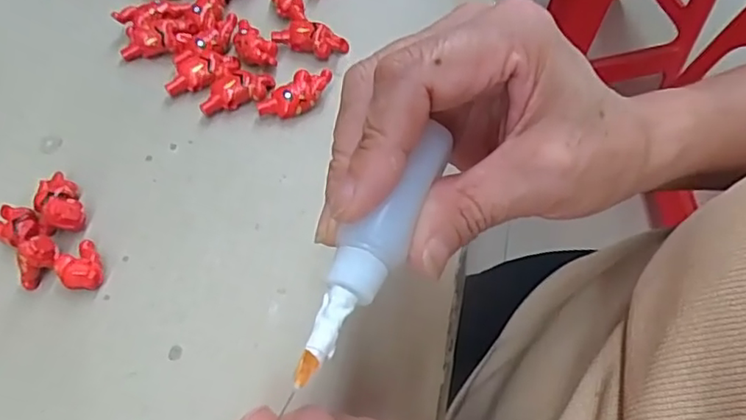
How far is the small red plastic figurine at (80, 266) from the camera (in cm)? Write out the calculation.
Endpoints: (53, 265), (103, 265)
True span ≈ 2.3 cm
Span in pixels = 103 - 53 = 50 px
Focal length ≈ 590 px
Distance from the camera = focal length · true span / span in pixels = 590 · 2.3 / 50 = 27.1 cm
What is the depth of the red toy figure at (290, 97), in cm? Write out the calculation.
Endpoints: (270, 115), (328, 69)
True span ≈ 4.0 cm
Span in pixels = √((328 - 270)² + (115 - 69)²) = 74 px
Distance from the camera = focal length · true span / span in pixels = 590 · 4.0 / 74 = 31.9 cm
